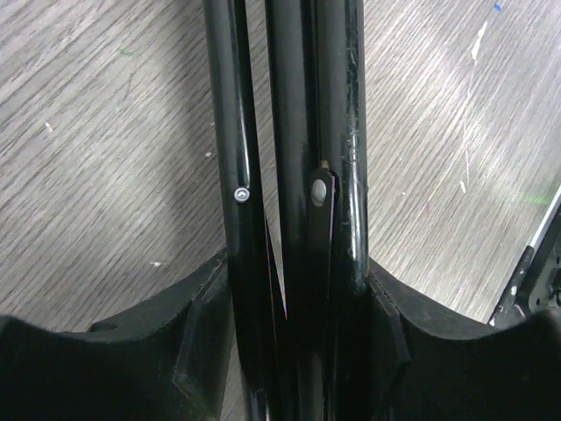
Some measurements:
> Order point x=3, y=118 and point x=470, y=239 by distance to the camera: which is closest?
point x=3, y=118
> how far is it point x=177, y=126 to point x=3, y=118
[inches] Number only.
2.0
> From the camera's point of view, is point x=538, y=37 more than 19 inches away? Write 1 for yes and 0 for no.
0
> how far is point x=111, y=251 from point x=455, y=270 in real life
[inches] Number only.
7.8
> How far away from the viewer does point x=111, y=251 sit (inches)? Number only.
5.2
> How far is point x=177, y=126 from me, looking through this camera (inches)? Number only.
5.4
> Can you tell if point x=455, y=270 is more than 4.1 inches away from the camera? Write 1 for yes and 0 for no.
1
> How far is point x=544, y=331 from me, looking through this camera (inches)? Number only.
1.5
